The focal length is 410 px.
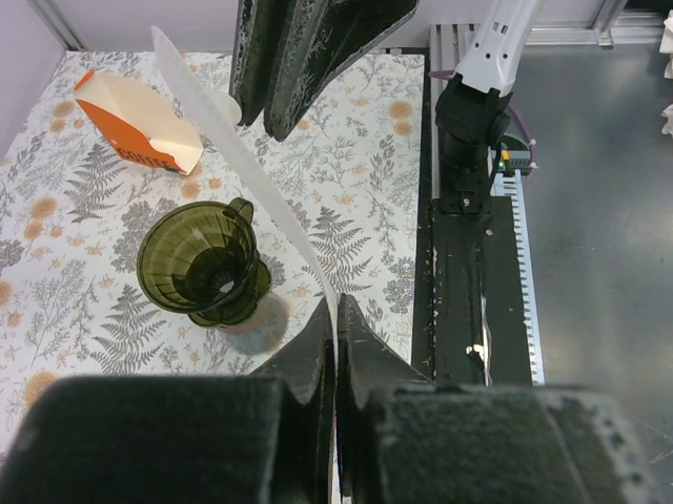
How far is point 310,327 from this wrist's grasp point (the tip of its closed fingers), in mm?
36

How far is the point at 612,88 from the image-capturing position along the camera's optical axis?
0.663m

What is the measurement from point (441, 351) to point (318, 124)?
0.409m

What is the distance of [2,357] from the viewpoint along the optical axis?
545 millimetres

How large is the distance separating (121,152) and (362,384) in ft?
2.315

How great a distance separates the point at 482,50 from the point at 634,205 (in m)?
0.318

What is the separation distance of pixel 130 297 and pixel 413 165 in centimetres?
45.2

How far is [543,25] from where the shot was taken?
731mm

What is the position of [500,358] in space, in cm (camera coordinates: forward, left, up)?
(49.3, -18.9, -12.7)

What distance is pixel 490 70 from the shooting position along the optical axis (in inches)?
18.22

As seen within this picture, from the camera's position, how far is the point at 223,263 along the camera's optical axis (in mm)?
419

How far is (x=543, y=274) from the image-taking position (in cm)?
53.5

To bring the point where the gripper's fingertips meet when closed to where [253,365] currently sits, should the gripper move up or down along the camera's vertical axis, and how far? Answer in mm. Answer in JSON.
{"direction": "down", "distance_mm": 122}

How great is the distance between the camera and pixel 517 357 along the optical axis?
1.613 feet

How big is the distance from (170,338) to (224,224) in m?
0.236

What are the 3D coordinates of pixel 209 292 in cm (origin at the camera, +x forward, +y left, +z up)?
(41.3, 13.3, -3.9)

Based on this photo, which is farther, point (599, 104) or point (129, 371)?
point (599, 104)

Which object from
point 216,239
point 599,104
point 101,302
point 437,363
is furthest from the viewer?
point 599,104

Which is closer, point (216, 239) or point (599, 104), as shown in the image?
point (216, 239)

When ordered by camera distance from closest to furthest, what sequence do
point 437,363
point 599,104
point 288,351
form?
point 288,351 < point 437,363 < point 599,104

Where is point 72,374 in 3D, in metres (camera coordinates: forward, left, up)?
(0.527, 0.350, -0.157)

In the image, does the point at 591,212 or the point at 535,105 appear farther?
the point at 535,105

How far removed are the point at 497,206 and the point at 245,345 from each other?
394 mm

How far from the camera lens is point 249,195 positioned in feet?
2.058

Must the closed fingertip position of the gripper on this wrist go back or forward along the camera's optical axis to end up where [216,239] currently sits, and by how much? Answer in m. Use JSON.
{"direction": "forward", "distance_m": 0.252}

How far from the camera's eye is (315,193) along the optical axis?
62.0 cm

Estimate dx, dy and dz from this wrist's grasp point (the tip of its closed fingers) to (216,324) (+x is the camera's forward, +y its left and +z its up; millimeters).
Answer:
(246, 120, -49)
